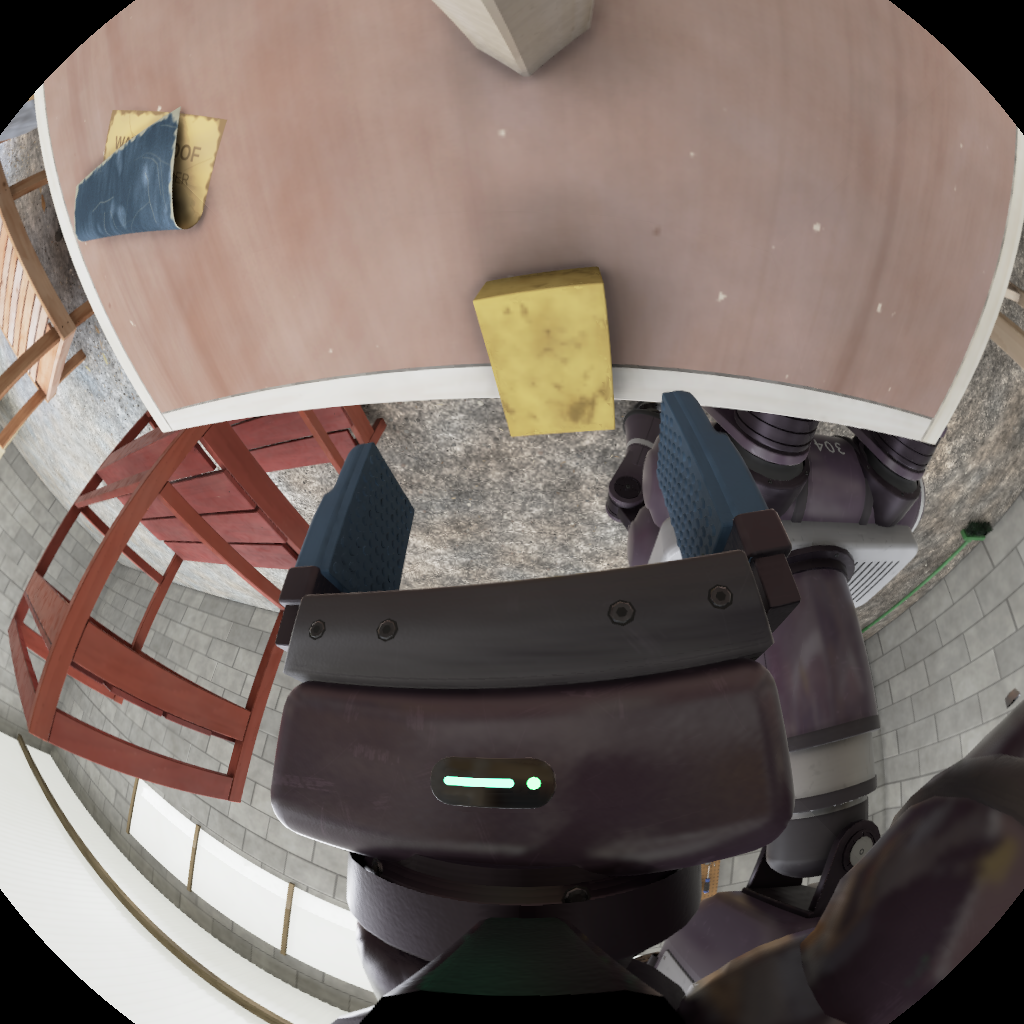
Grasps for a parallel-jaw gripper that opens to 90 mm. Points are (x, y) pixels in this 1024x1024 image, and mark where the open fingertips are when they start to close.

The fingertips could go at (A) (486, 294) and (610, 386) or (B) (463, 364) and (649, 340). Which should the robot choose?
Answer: B

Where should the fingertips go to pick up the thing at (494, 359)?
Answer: [[477, 355], [632, 340]]

